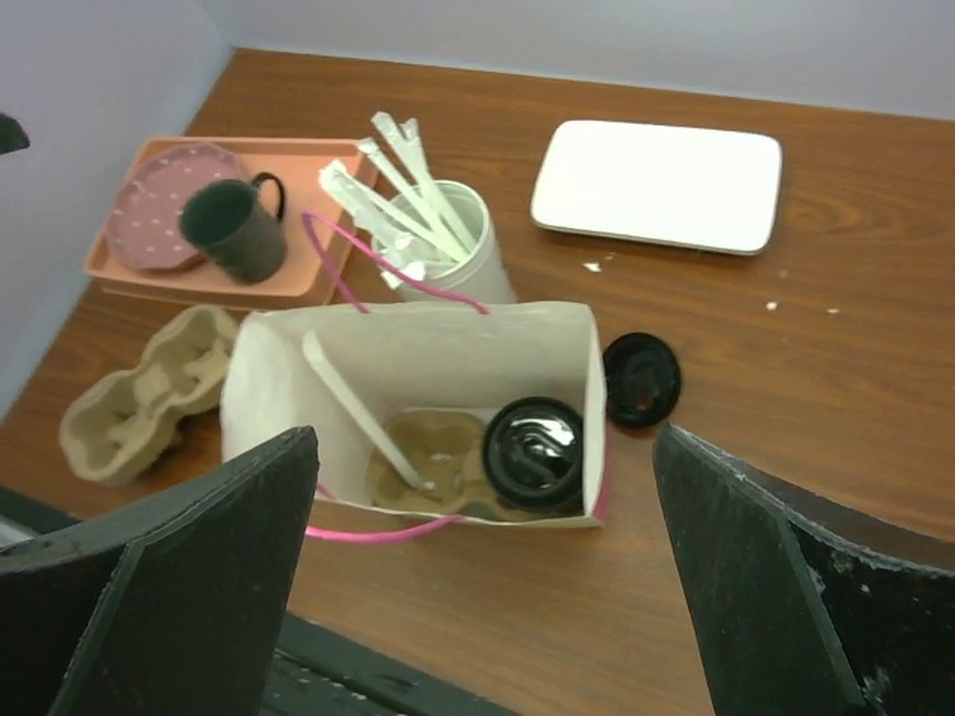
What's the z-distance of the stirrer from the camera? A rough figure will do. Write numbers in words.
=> four hundred sixty-two millimetres
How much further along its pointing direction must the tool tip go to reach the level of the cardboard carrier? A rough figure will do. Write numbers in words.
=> two hundred nineteen millimetres
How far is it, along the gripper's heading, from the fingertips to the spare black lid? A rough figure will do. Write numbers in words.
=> two hundred seventy-one millimetres
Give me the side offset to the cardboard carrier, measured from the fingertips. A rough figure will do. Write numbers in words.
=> left sixty-one millimetres
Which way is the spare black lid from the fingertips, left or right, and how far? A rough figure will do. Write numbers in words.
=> right one hundred forty-seven millimetres
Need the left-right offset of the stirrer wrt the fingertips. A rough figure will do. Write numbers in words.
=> left one hundred seven millimetres
